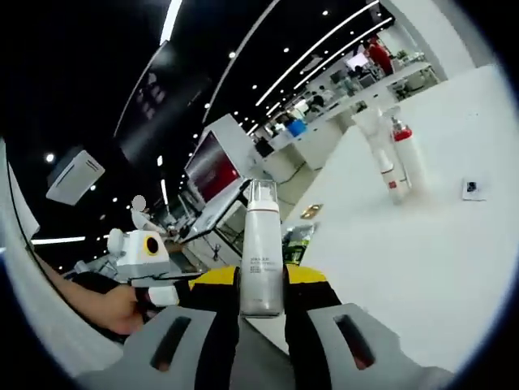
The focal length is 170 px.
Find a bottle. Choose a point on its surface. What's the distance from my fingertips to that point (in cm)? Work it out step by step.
Where the fingertips would meet: pixel (275, 261), depth ≈ 12.8 cm
Bottle: pixel (262, 260), depth ≈ 10.5 cm
Ahead = object depth - fingertip depth = 10.5 - 12.8 = -2.3 cm
Right of the fingertips ≈ -1.0 cm
Down from the fingertips ≈ -1.1 cm
Distance = √(ahead² + right² + down²) = √((-2.3)² + (-1.0)² + (-1.1)²) = 2.7 cm
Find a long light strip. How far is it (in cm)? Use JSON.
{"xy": [305, 80], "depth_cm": 450.2}
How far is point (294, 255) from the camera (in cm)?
37.5
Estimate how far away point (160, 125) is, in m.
0.59
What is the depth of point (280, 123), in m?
4.68
